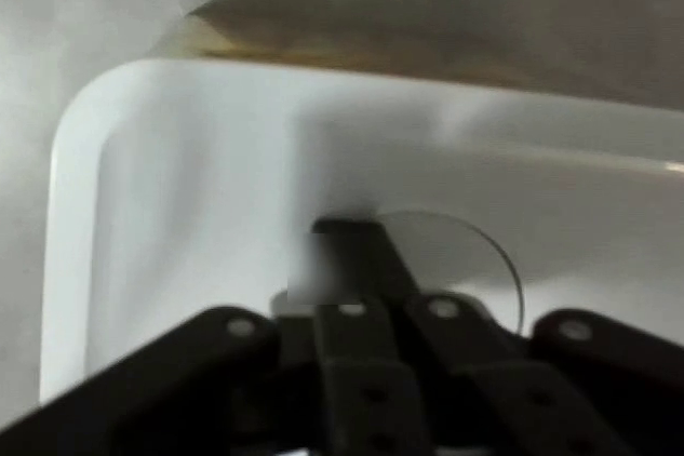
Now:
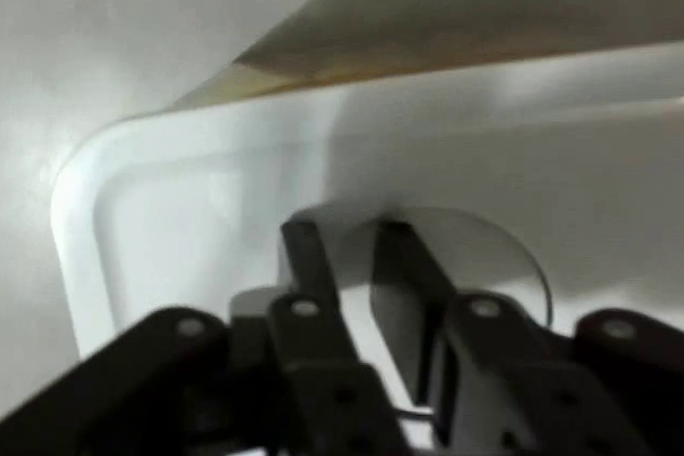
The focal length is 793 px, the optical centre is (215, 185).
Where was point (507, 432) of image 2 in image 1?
on the gripper
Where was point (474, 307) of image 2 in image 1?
on the gripper
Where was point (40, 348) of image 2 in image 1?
out of view
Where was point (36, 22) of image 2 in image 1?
out of view
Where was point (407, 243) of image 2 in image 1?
on the gripper
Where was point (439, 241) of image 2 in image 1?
moved
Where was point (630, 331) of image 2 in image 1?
on the gripper
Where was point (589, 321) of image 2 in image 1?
on the gripper
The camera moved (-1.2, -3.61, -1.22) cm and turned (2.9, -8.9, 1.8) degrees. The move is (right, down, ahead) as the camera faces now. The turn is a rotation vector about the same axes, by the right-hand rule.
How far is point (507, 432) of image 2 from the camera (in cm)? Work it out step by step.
Same point in image 1: it moves with the camera, so can't triangulate
Depth ≈ 10.2 cm
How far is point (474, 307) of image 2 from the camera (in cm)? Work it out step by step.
Same point in image 1: it moves with the camera, so can't triangulate
Depth ≈ 12.8 cm
